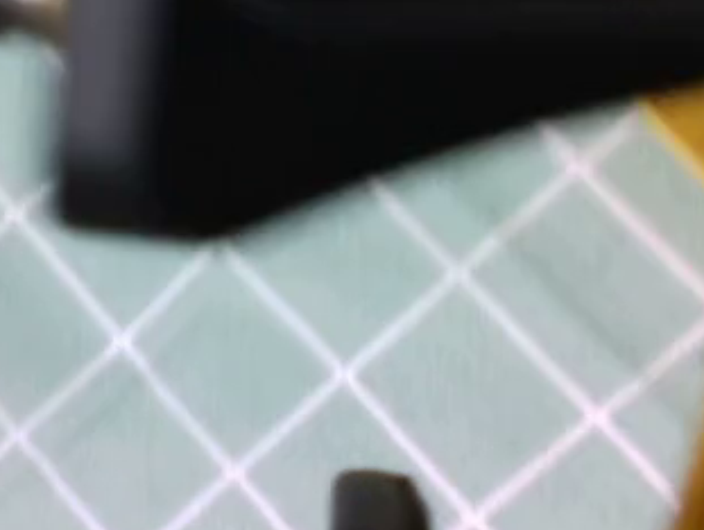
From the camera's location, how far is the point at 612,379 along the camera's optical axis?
349 millimetres

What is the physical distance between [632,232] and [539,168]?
2.7 centimetres

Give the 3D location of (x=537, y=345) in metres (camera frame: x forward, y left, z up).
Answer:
(0.353, -0.046, -0.020)

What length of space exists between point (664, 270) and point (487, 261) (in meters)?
0.042

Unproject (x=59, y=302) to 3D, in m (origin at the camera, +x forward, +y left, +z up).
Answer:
(0.383, 0.082, -0.011)

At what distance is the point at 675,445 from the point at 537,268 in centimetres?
5.3

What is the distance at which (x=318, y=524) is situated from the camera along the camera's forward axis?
36.7 cm

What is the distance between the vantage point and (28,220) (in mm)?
385

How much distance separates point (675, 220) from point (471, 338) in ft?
0.188

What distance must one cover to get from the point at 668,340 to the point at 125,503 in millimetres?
151

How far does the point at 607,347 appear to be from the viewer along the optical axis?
13.75 inches

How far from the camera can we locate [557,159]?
0.352 m

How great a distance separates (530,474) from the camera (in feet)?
1.160

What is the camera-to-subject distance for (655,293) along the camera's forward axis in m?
0.347

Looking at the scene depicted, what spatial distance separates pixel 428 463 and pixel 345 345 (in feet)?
0.120

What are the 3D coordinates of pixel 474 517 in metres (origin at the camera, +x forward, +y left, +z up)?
(0.357, -0.030, -0.064)

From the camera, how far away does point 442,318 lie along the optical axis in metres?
0.358

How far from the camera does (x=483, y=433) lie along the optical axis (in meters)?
0.356
